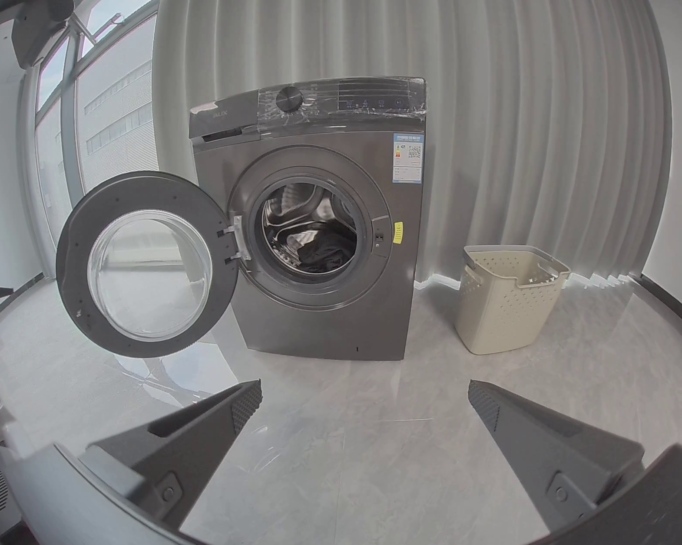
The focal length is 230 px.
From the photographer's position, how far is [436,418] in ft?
1.777

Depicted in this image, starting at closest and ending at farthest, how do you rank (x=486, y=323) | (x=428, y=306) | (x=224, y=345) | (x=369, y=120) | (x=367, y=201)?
(x=369, y=120)
(x=367, y=201)
(x=486, y=323)
(x=224, y=345)
(x=428, y=306)

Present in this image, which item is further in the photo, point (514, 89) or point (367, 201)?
point (514, 89)

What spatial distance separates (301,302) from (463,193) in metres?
0.893

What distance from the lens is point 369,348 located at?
2.355 ft

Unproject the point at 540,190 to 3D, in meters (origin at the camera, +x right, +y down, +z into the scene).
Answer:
(0.992, -0.416, 0.837)

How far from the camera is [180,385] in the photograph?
0.672 m

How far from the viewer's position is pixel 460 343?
30.93 inches

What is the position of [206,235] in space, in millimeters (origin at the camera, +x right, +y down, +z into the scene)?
(-329, -89, 503)

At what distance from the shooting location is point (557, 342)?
2.226ft

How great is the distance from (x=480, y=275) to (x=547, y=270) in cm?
35.9

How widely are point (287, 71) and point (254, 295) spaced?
0.926 metres

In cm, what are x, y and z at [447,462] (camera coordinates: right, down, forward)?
(25.8, 48.5, 42.4)

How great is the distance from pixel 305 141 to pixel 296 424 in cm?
73.2

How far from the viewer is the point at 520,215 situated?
0.943m

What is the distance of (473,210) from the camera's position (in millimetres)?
952

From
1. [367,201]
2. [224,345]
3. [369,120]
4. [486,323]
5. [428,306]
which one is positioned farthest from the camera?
[428,306]

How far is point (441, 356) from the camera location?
0.744 m

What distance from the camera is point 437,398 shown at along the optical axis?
60.0cm

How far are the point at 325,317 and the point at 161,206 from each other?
0.519 metres

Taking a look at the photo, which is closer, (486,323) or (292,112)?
(292,112)

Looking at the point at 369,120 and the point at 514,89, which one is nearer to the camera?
the point at 369,120

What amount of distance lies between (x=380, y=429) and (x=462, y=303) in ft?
1.741
